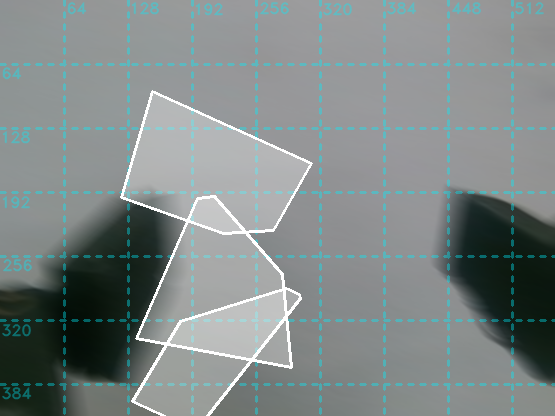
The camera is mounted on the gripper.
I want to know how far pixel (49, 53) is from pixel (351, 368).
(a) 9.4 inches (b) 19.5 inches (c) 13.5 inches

a

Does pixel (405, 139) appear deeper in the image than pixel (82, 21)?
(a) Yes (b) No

b

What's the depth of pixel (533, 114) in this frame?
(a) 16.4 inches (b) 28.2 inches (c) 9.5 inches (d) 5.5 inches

c

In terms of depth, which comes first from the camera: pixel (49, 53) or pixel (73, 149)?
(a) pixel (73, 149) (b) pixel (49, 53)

a

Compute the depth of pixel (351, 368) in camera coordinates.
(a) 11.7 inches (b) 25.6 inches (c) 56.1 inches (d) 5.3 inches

d

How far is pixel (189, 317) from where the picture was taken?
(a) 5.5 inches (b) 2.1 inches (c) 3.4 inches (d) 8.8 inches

a

